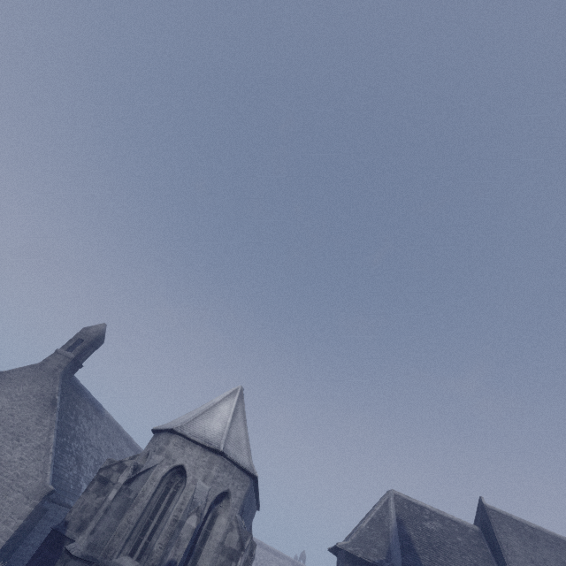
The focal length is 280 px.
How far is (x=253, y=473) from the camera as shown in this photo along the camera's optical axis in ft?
49.7

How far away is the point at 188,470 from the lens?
45.1ft

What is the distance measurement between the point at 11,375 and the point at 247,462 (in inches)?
715

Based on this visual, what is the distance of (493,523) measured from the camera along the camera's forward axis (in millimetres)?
18406

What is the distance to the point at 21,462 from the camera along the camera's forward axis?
16.2 metres

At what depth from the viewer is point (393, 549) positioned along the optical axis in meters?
16.2

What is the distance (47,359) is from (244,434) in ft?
53.4

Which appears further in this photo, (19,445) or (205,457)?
(19,445)

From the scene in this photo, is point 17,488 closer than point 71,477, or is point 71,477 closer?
point 17,488

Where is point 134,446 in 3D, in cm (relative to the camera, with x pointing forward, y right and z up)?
(3350, -1754, -1931)

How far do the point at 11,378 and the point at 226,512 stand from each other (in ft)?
59.1

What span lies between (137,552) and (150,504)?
5.22 feet

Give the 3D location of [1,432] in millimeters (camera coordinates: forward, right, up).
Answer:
(17438, -17356, -9182)

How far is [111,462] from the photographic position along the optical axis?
49.5 feet

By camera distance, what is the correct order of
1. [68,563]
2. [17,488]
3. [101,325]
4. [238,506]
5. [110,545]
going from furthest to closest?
[101,325]
[17,488]
[238,506]
[110,545]
[68,563]

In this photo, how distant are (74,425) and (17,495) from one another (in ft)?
18.9

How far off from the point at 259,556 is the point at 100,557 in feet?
201

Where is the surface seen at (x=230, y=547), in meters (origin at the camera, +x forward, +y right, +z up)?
(13.11, -2.44, -12.27)

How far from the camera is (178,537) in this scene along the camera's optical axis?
37.0ft

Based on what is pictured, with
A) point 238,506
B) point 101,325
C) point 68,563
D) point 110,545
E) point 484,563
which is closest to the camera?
point 68,563

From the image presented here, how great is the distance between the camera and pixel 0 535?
13.8m

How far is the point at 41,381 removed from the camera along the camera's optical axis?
65.3 ft

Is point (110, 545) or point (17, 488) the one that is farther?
point (17, 488)
